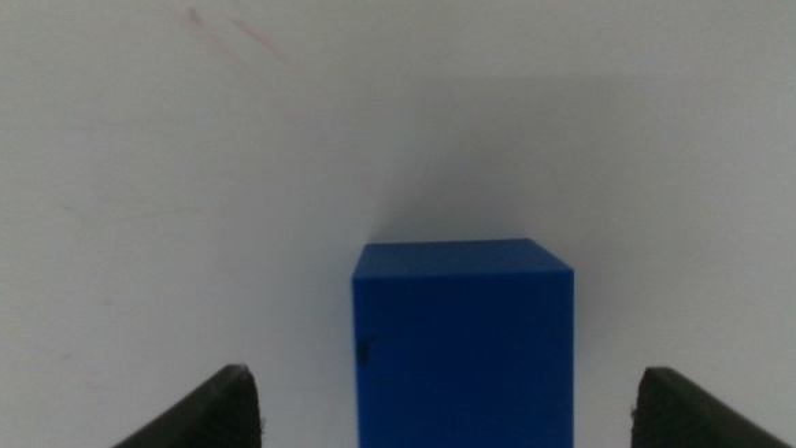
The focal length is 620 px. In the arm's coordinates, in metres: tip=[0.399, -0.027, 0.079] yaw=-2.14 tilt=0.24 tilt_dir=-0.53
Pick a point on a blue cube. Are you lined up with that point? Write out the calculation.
Blue cube: pixel (465, 302)
Going straight down, the gripper lands at: (445, 370)
Offset right in the picture ≈ 0.004 m
Offset up in the picture ≈ 0.017 m
Picture right, in the arm's axes = (cos(yaw), sin(yaw)) = (cos(-2.14), sin(-2.14)) = (-0.539, -0.842)
Picture up, in the arm's axes = (-sin(yaw), cos(yaw)) = (0.842, -0.539)
Move = offset right × picture right + offset up × picture up = 0.004 × (-0.539, -0.842) + 0.017 × (0.842, -0.539) = (0.012, -0.013) m
Goal = tip + move = (0.399, -0.027) + (0.012, -0.013) = (0.411, -0.040) m
Length of the move = √(0.012² + (-0.013)²) = 0.018 m
Lined up (within 0.02 m)? 0.018 < 0.02, so yes
